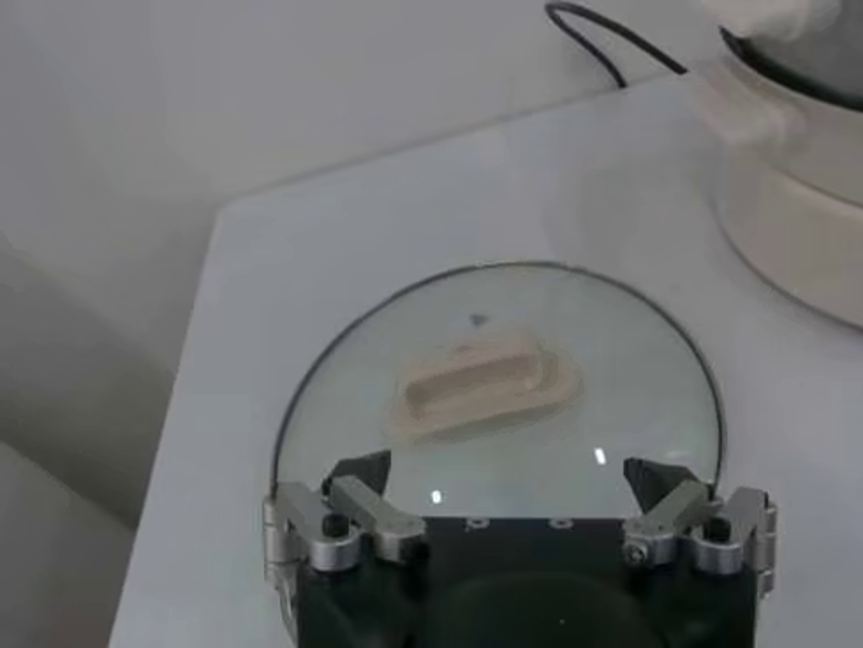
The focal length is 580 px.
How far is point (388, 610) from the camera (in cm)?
13.1
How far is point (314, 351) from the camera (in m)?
0.439
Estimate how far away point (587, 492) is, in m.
0.317
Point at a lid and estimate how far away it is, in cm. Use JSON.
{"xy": [516, 374], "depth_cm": 33.8}
